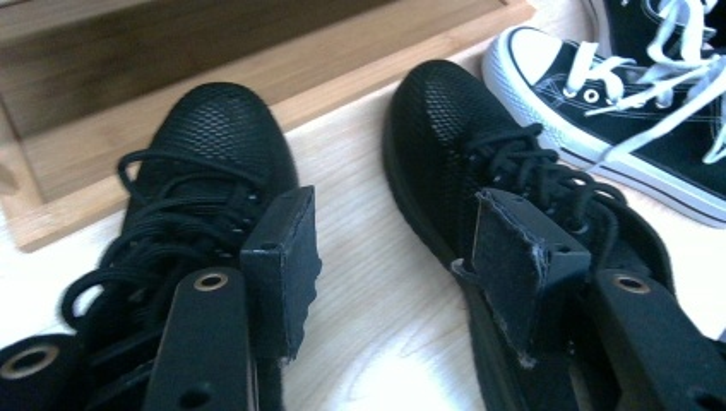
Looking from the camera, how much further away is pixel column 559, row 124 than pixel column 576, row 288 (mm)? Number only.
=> 215
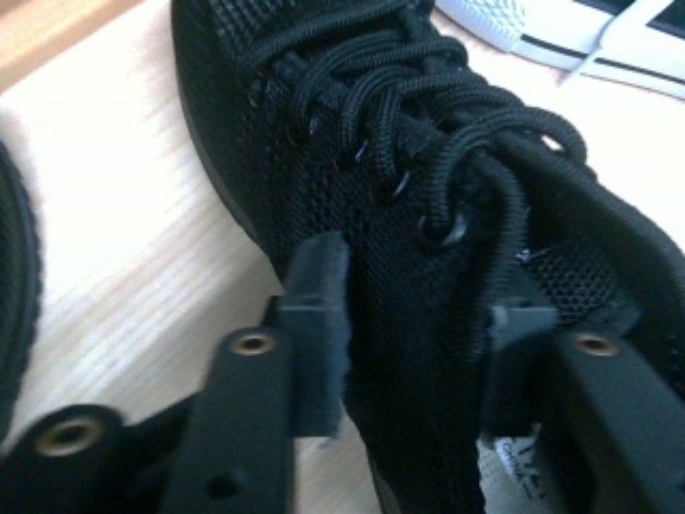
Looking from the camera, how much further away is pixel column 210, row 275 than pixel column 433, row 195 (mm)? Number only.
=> 96
